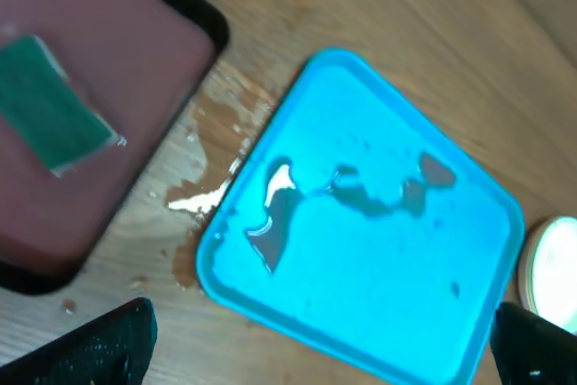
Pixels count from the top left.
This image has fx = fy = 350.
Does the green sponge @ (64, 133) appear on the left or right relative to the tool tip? Left.
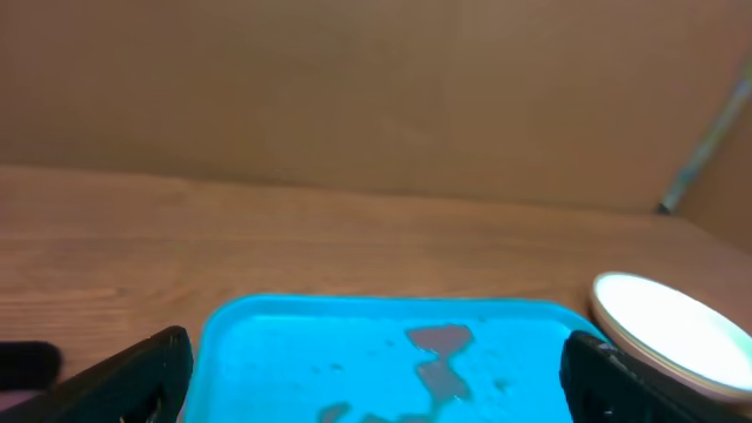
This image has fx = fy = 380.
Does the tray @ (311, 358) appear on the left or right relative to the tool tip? Left.
